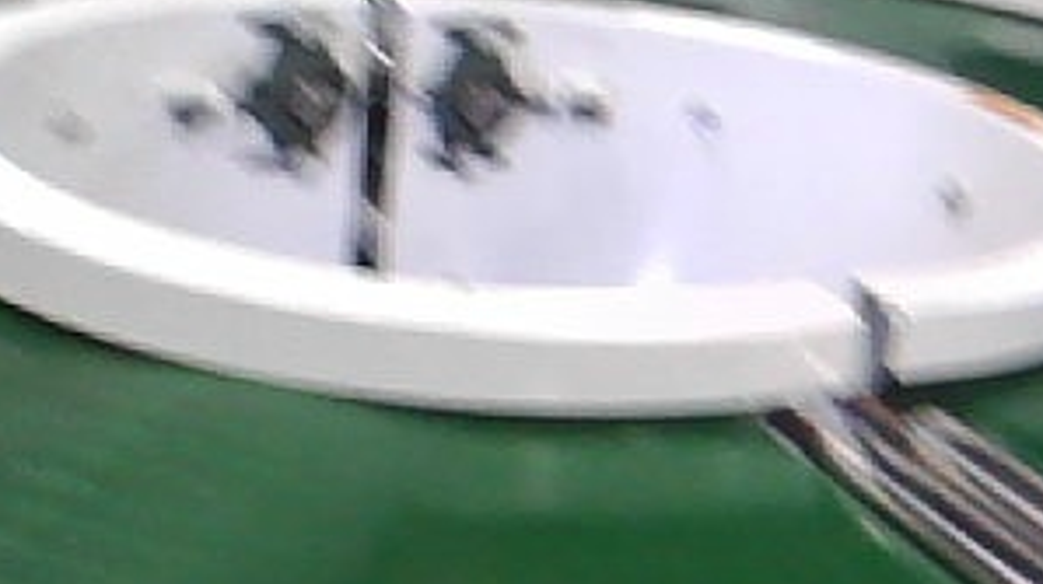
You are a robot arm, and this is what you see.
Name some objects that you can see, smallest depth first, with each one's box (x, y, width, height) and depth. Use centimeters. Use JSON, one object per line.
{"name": "black plastic part", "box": [238, 21, 116, 150], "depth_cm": 105.6}
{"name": "black plastic part", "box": [427, 21, 105, 150], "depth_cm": 113.0}

